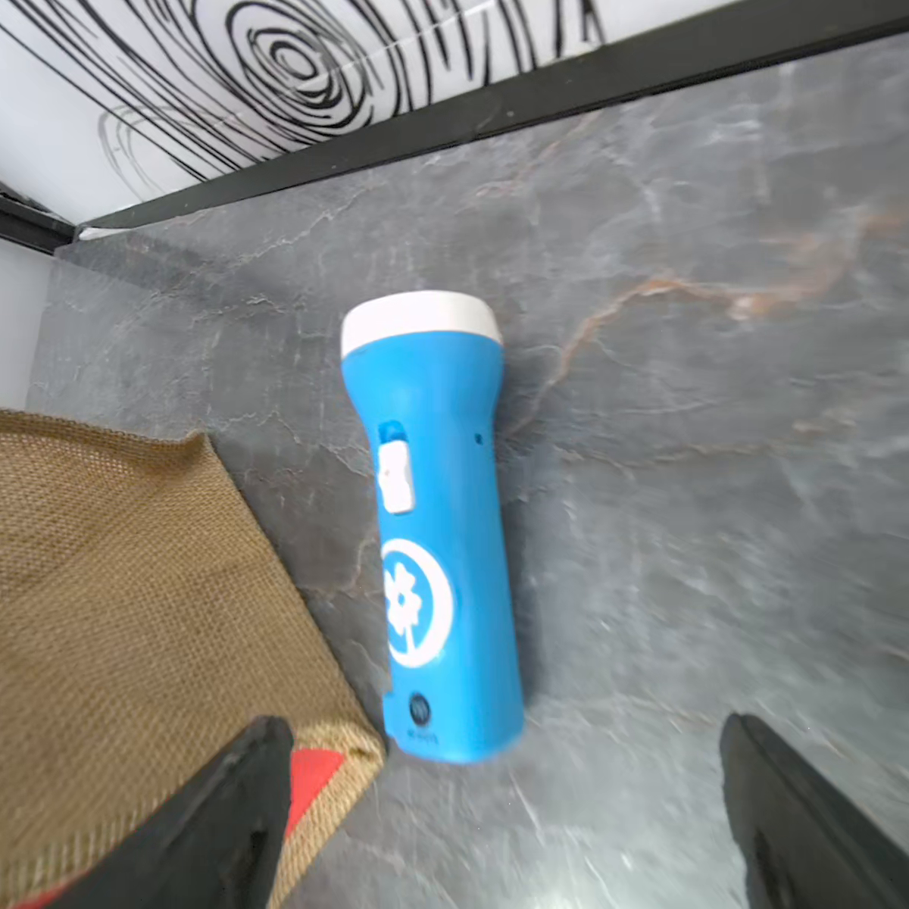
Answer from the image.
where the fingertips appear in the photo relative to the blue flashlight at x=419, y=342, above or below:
below
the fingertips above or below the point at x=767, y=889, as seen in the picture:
above
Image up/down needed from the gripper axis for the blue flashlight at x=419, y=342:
up
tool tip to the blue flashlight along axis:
7.2cm
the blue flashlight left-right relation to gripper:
left
